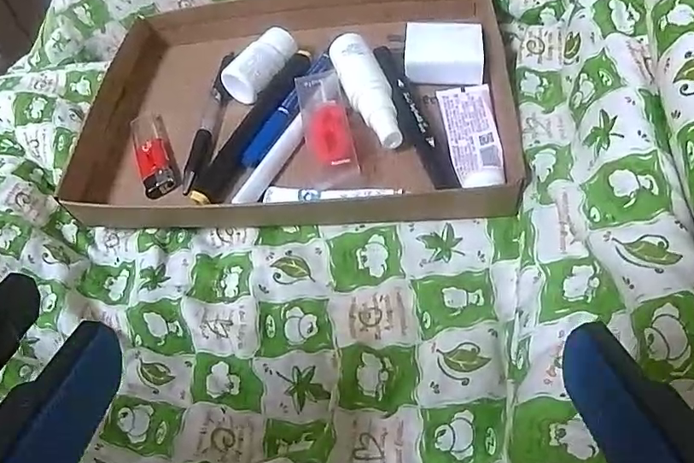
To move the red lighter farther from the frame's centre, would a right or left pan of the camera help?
right
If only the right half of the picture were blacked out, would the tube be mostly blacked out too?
yes
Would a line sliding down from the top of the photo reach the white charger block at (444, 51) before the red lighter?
yes
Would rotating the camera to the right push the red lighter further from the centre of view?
yes
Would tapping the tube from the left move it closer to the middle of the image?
no
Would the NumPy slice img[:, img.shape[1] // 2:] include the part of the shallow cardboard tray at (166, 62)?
no
